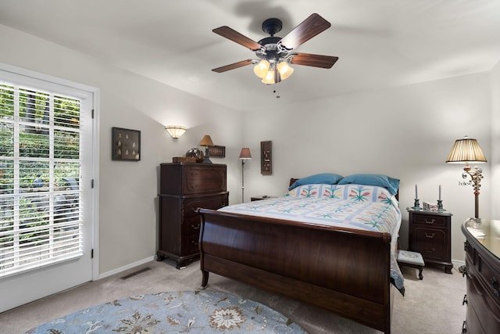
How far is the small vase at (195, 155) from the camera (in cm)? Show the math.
Opposite edges: (186, 152), (203, 161)
Physical span: about 29.0 cm
Span in the image = sqrt((203 - 186)^2 + (161 - 152)^2) = 19 px
Focal length: about 240 px
Depth = focal length * physical span / span in the image = 240 * 29.0 / 19 = 366.3 cm
